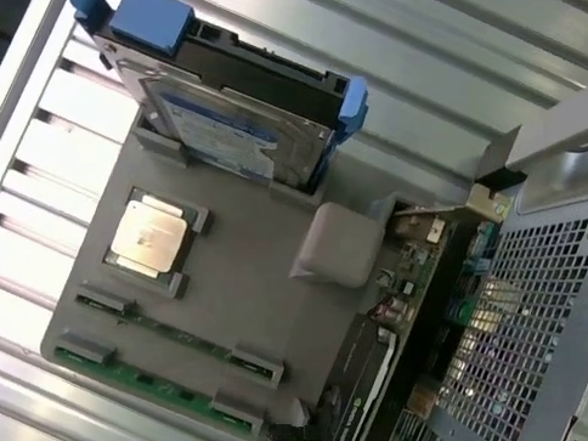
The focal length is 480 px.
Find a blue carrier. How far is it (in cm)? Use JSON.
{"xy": [146, 17], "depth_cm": 18.0}
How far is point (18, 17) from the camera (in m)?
1.185
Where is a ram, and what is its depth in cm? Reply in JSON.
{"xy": [154, 384], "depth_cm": 31.4}
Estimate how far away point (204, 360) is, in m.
0.328
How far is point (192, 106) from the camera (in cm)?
21.9
